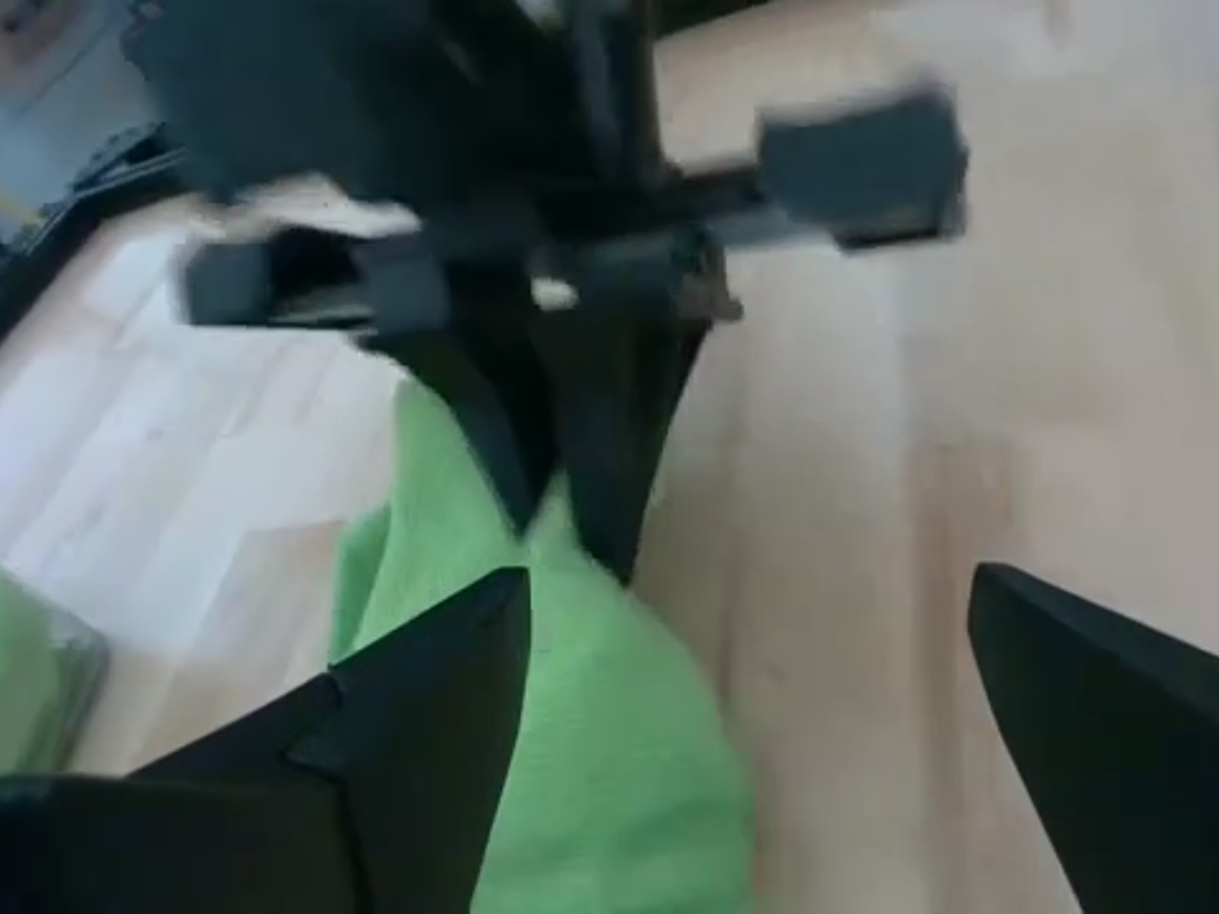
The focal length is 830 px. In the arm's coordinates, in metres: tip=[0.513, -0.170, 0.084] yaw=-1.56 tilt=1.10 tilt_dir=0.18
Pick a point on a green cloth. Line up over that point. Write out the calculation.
Green cloth: pixel (626, 813)
Going straight down, the gripper lands at: (858, 807)
Error right in the image ≈ -0.043 m
Error up in the image ≈ -0.003 m
Image right, in the arm's axes = (cos(yaw), sin(yaw)) = (cos(-1.56), sin(-1.56)) = (0.011, -1.000)
Image up, in the arm's axes = (-sin(yaw), cos(yaw)) = (1.000, 0.011)
Move = error right * image right + error up * image up = -0.043 * (0.011, -1.000) + (-0.003) * (1.000, 0.011) = (-0.003, 0.043) m
Goal = tip + move = (0.513, -0.170) + (-0.003, 0.043) = (0.510, -0.127) m
Length of the move = sqrt((-0.003)^2 + 0.043^2) = 0.043 m
Lined up to begin with (within 0.02 m)? 0.043 >= 0.02, so no
